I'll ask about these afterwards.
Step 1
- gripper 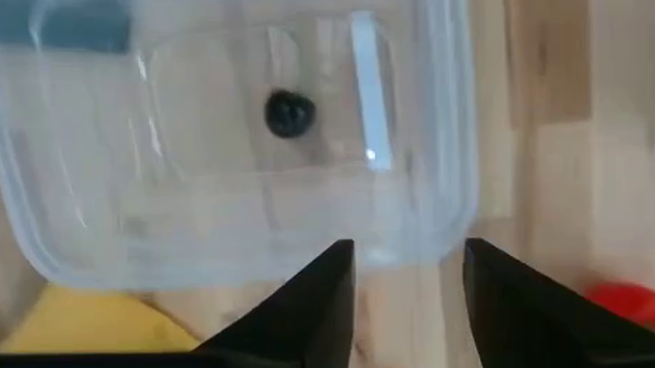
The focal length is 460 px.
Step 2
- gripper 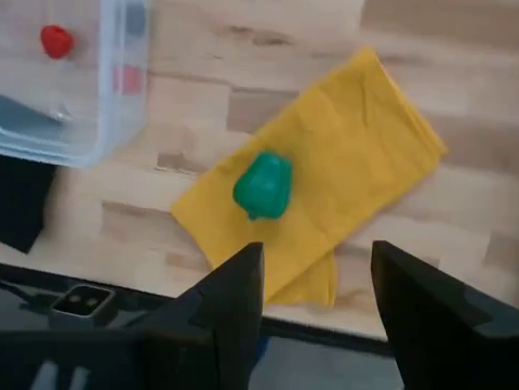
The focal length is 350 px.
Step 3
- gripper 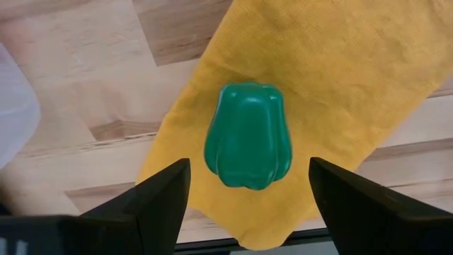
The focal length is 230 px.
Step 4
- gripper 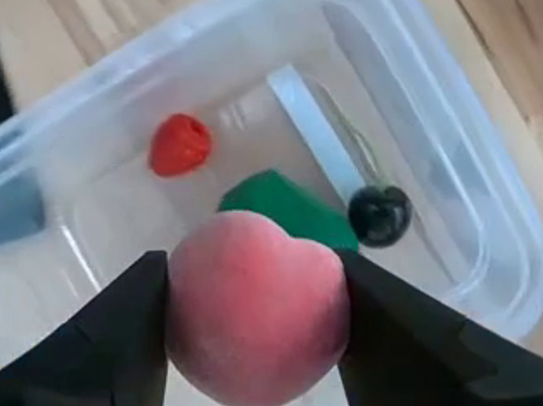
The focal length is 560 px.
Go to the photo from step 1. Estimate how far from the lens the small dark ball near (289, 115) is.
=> Roughly 231 mm from the viewpoint.
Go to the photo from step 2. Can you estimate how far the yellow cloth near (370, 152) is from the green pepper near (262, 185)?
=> Close to 97 mm.
